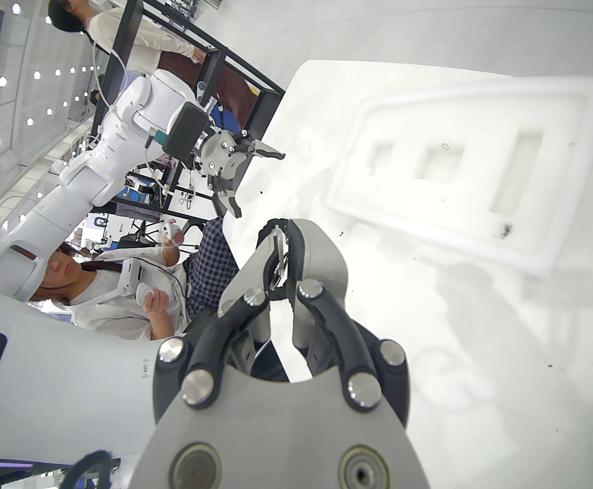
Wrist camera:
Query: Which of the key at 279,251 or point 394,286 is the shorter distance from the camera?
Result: The key at 279,251
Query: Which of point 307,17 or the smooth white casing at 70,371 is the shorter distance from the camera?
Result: The smooth white casing at 70,371
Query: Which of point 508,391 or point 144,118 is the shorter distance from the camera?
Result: Point 508,391
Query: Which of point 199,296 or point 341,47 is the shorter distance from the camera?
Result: Point 199,296
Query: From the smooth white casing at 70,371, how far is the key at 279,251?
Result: 46.0 centimeters
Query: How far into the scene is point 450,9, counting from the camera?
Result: 84.4 centimeters
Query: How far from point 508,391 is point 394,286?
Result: 16.6 centimeters
